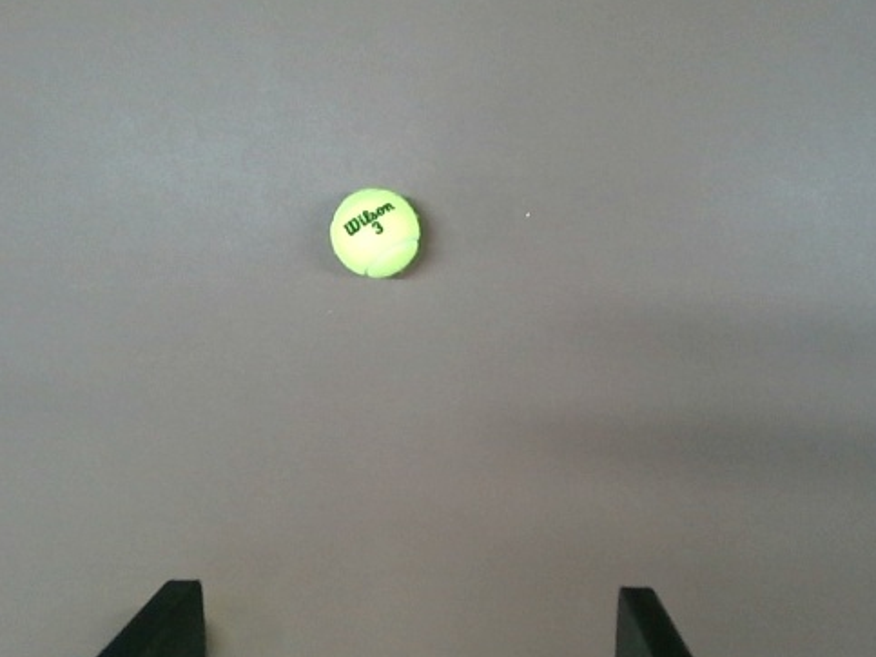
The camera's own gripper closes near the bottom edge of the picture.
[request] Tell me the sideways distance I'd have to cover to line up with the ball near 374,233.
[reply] left by 0.051 meters
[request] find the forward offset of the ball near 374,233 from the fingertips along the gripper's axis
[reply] approx. 0.376 meters
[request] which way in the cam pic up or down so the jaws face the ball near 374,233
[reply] up
